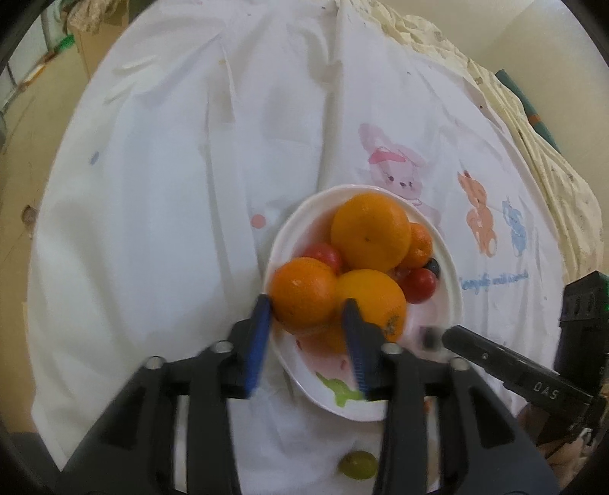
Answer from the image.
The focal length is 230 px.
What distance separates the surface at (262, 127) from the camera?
around 18.4 cm
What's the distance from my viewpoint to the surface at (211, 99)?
around 16.9 cm
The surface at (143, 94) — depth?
around 12.6 cm
